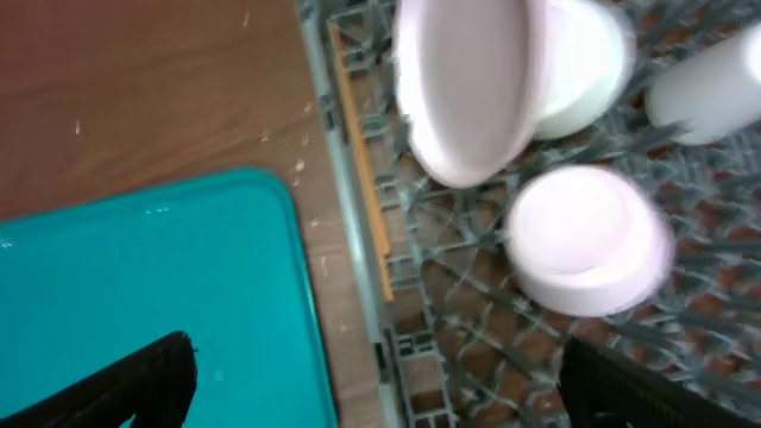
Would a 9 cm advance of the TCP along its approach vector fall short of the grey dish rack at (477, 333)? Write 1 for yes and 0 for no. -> 1
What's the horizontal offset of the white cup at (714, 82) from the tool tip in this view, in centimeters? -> Just about 25.1 cm to the right.
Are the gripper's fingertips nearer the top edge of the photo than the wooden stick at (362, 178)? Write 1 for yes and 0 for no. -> 0.
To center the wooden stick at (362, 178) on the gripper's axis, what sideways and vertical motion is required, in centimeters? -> In the end effector's frame, pointing the fingers straight at the wooden stick at (362, 178) calls for a shift of 1.6 cm to the left and 5.1 cm down.
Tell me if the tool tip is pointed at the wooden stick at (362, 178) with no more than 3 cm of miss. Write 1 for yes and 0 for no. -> 0
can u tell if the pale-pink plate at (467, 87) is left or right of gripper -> Right, judging by the image.
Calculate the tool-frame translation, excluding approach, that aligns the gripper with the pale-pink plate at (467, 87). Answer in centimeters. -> Go 6.6 cm to the right and 3.7 cm up.
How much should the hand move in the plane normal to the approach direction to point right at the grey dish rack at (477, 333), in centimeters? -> To center the grey dish rack at (477, 333) on the tool axis, the gripper moves 9.2 cm to the right and 17.9 cm down.
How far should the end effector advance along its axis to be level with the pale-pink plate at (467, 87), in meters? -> The pale-pink plate at (467, 87) is 0.227 m ahead.
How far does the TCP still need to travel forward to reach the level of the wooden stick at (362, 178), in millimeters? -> Looks like 271 mm.
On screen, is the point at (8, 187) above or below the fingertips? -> In the image, the point at (8, 187) is above the fingertips.
